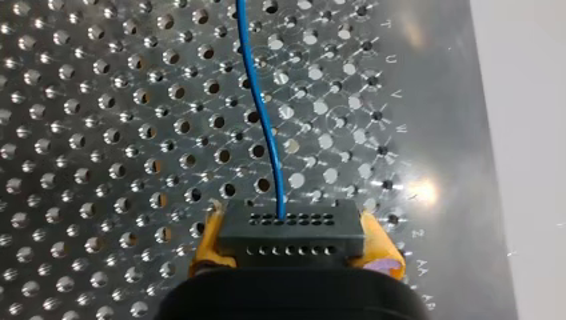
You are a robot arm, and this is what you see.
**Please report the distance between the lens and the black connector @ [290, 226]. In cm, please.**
11.5 centimetres, roughly.

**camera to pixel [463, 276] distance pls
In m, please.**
The camera is 0.227 metres from pixel [463, 276].

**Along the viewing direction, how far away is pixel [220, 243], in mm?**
I'd say 112 millimetres.

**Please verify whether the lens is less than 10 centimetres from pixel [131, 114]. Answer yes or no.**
no

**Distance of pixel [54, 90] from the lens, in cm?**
It's about 23.0 centimetres away.

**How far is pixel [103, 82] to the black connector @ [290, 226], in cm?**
They're about 16.9 centimetres apart.

